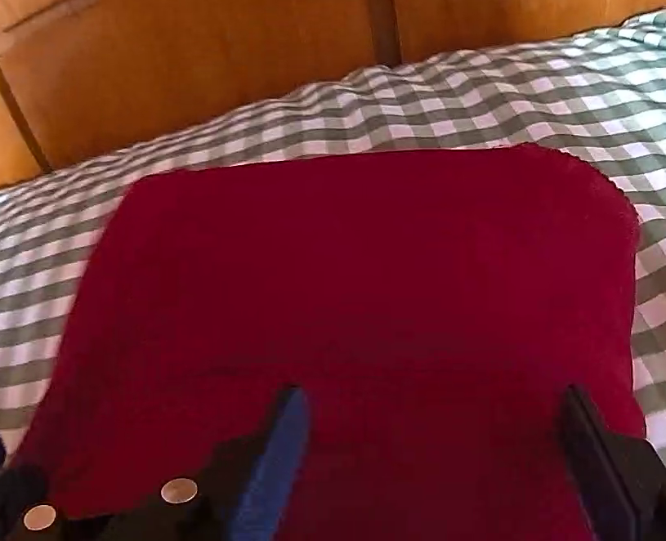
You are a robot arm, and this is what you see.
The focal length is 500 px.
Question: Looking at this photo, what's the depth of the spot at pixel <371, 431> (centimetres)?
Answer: Roughly 13.1 cm.

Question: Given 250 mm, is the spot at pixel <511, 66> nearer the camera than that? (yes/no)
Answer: No.

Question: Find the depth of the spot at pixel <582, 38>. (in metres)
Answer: That's 0.396 m.

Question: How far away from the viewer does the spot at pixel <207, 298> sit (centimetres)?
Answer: 17.6 cm from the camera.

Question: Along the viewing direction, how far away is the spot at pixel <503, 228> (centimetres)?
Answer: It's roughly 17.0 cm from the lens.

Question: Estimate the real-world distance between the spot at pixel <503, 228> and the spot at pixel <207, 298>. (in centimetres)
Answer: Looks like 10.6 cm.

